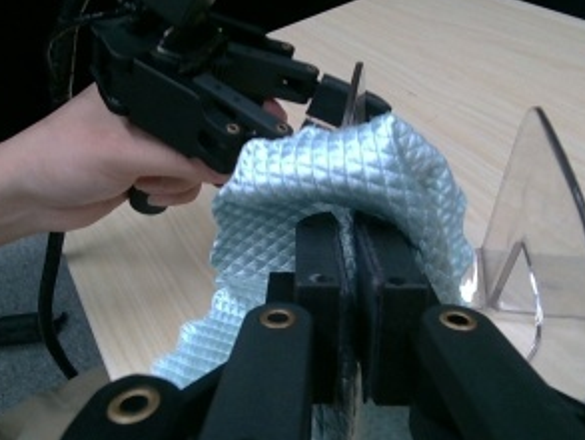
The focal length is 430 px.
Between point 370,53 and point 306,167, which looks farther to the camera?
point 370,53

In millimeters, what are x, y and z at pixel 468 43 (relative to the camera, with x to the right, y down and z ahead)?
(201, -203, 490)

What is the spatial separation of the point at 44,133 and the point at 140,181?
4.8 centimetres

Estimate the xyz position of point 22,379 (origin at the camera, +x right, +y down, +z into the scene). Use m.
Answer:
(-0.605, 0.357, 0.976)

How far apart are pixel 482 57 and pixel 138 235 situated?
1.302 ft

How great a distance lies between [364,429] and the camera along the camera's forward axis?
0.088 metres

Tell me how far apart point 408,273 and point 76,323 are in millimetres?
1124

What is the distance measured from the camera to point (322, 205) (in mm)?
97

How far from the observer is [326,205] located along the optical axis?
0.319 feet

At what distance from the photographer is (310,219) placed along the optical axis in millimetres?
100

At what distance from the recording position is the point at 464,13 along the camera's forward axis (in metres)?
0.542

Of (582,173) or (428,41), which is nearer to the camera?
(582,173)

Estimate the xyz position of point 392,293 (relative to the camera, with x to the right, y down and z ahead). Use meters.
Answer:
(0.017, 0.012, 0.073)

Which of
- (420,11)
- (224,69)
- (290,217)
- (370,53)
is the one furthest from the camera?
(420,11)

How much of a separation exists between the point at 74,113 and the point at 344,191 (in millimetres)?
161

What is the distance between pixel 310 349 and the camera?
63 millimetres

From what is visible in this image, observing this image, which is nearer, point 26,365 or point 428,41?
point 428,41

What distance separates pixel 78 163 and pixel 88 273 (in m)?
0.143

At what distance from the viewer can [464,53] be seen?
0.475 metres

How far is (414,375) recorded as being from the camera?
0.247 feet

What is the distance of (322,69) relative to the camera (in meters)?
0.480

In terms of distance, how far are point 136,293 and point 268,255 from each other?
218 millimetres

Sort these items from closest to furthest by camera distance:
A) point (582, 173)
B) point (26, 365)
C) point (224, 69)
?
1. point (224, 69)
2. point (582, 173)
3. point (26, 365)
